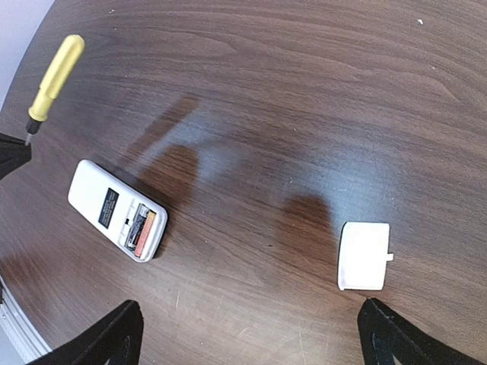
In 3D, how far are the fingertips from the yellow handle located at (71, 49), in cm? Just the number. 21.4
What's the distance between the gripper's fingertips and the small white cover located at (364, 258), in cm? Just the number. 10.8
